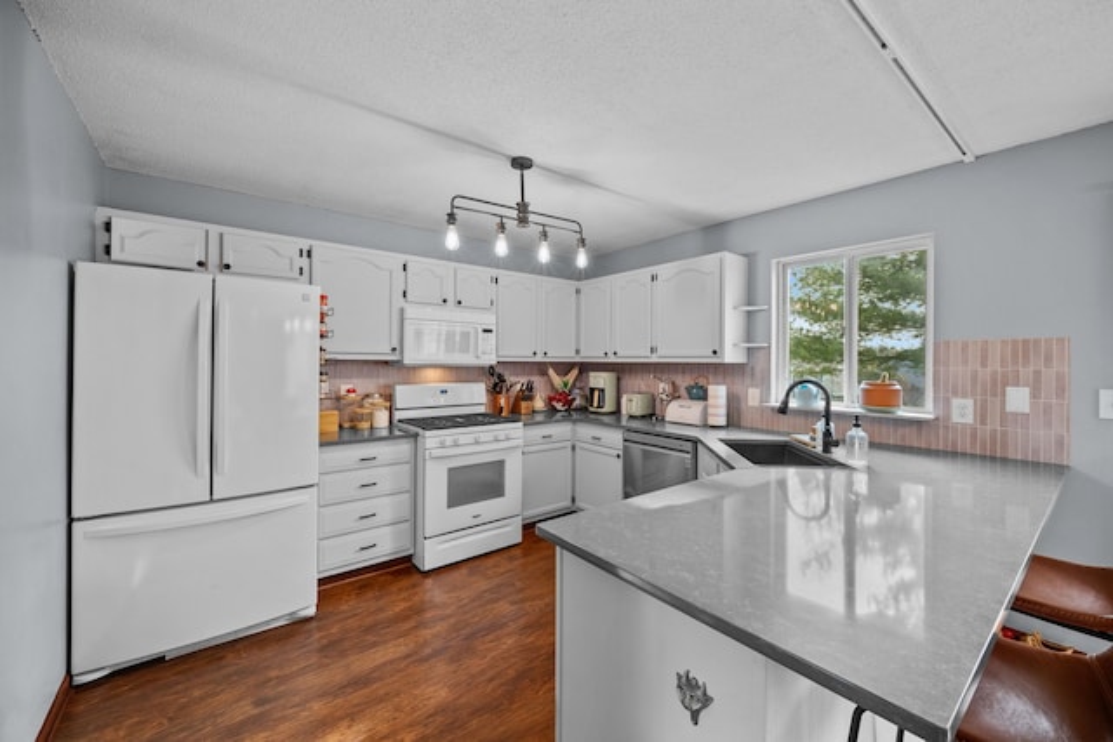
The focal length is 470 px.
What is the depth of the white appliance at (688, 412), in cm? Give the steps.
Opposite edges: (665, 410), (706, 414)
True span ≈ 31.4 cm
Span in pixels = √((706 − 665)² + (414 − 410)²) = 41 px
Depth = focal length × true span / span in pixels = 470 × 31.4 / 41 = 360.0 cm
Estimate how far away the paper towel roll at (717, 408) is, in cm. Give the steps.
Opposite edges: (717, 384), (716, 427)
True span ≈ 31.6 cm
Span in pixels = √((717 − 716)² + (427 − 384)²) = 43 px
Depth = focal length × true span / span in pixels = 470 × 31.6 / 43 = 345.4 cm
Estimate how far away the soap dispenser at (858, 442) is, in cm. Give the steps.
Opposite edges: (857, 415), (857, 461)
True span ≈ 22.5 cm
Span in pixels = 461 − 415 = 46 px
Depth = focal length × true span / span in pixels = 470 × 22.5 / 46 = 229.9 cm
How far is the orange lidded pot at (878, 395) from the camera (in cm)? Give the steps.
Opposite edges: (859, 392), (902, 392)
True span ≈ 23.9 cm
Span in pixels = 902 − 859 = 43 px
Depth = focal length × true span / span in pixels = 470 × 23.9 / 43 = 261.2 cm
